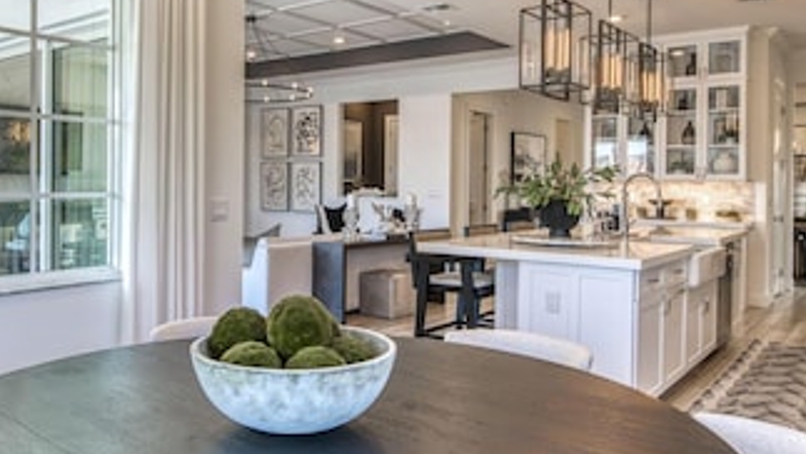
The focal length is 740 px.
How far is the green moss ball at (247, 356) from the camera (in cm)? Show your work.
Edges: (219, 357), (282, 362)
Real size ≈ 11.3 cm
Size in the image = sqrt((282 - 219)^2 + (362 - 357)^2) = 63 px
Distance from the camera = focal length * real size / size in the image = 740 * 11.3 / 63 = 132.7 cm
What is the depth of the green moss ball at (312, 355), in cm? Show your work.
Edges: (283, 365), (346, 358)
Real size ≈ 11.1 cm
Size in the image = sqrt((346 - 283)^2 + (365 - 358)^2) = 63 px
Distance from the camera = focal length * real size / size in the image = 740 * 11.1 / 63 = 130.4 cm
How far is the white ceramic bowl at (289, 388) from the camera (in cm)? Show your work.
Edges: (194, 375), (396, 358)
Real size ≈ 35.2 cm
Size in the image = sqrt((396 - 194)^2 + (375 - 358)^2) = 203 px
Distance from the camera = focal length * real size / size in the image = 740 * 35.2 / 203 = 128.3 cm
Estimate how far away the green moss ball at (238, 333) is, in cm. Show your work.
Edges: (206, 343), (265, 320)
Real size ≈ 12.5 cm
Size in the image = sqrt((265 - 206)^2 + (343 - 320)^2) = 63 px
Distance from the camera = focal length * real size / size in the image = 740 * 12.5 / 63 = 146.8 cm
